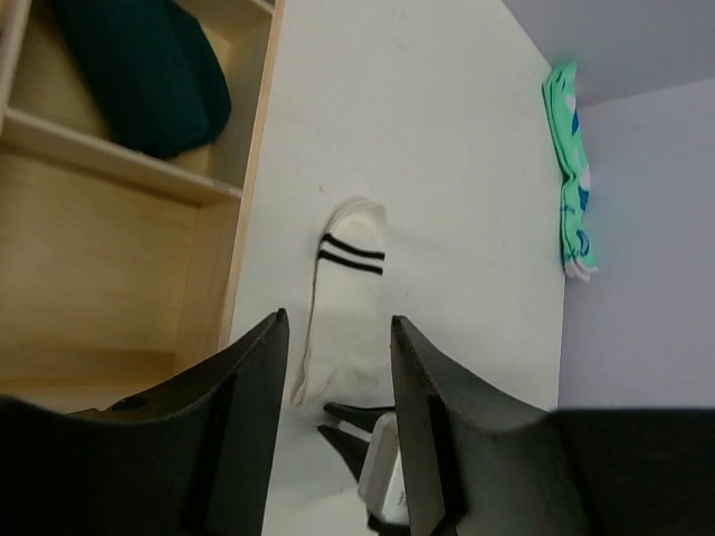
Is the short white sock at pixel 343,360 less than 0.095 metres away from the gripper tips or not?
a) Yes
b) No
b
